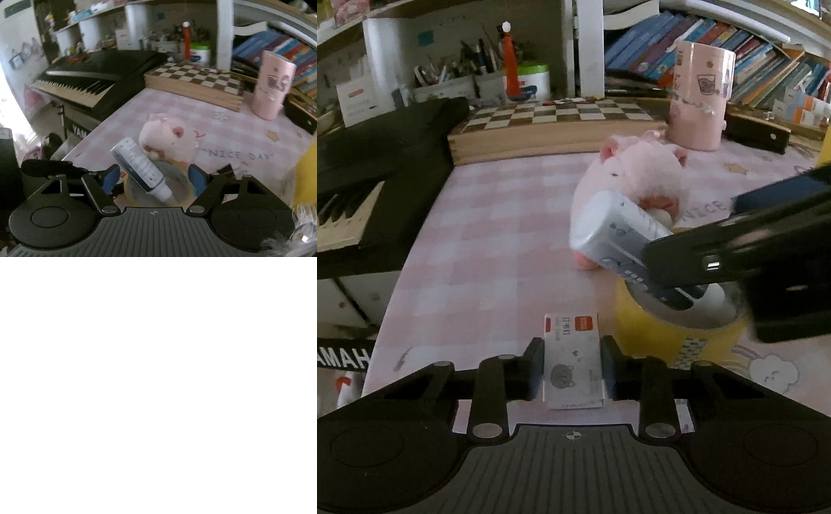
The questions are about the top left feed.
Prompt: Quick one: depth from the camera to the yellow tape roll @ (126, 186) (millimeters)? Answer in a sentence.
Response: The yellow tape roll @ (126, 186) appears at a camera distance of 183mm.

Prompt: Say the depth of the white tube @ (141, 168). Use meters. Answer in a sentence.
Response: Measured from the camera, the white tube @ (141, 168) is 0.171m away.

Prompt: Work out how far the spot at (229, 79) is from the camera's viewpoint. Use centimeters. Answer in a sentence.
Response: In camera coordinates, the spot at (229, 79) has a depth of 36.1cm.

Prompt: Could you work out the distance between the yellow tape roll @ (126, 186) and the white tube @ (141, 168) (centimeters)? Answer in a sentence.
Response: Taking depth into account, the yellow tape roll @ (126, 186) and the white tube @ (141, 168) are 3.6cm apart.

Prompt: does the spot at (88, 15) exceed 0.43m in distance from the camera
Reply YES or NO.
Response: YES

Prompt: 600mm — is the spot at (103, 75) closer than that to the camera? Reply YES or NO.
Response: YES

